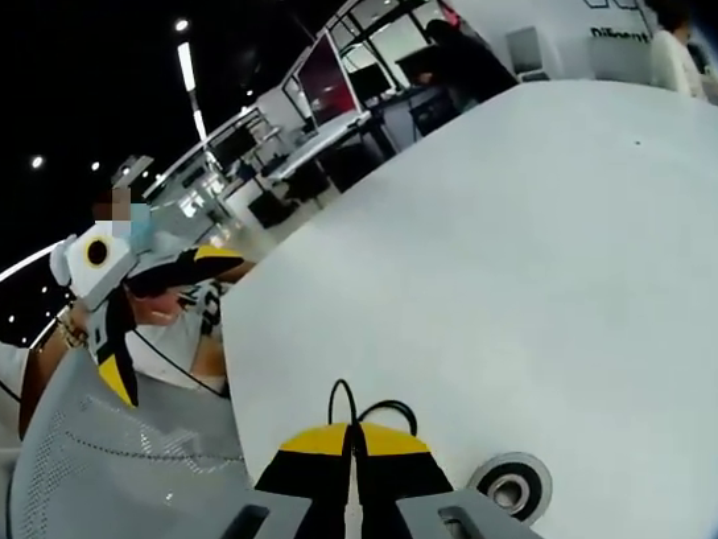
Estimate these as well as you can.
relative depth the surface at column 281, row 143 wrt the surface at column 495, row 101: 121 in.
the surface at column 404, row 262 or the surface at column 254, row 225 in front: The surface at column 404, row 262.
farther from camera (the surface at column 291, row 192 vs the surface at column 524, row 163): The surface at column 291, row 192.
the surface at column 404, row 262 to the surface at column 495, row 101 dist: 25 in.
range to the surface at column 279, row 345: 11 in.
